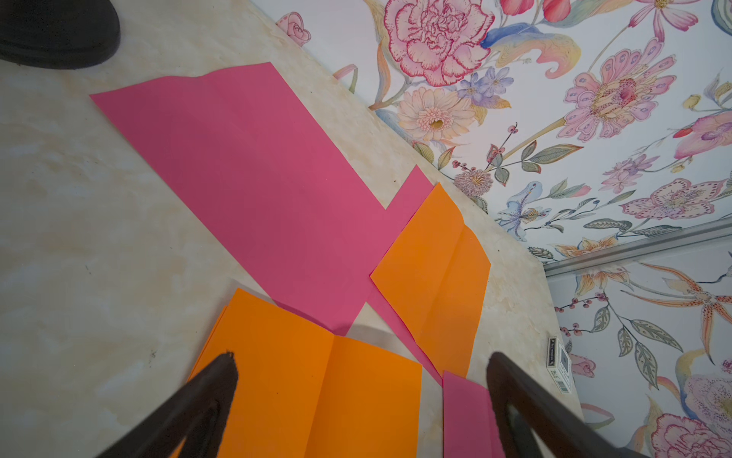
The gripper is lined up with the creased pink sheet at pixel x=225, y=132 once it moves six inches left and two inches up.
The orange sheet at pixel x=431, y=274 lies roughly thirteen inches from the fingertips.
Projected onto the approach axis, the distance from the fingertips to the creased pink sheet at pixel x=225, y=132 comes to nine inches.
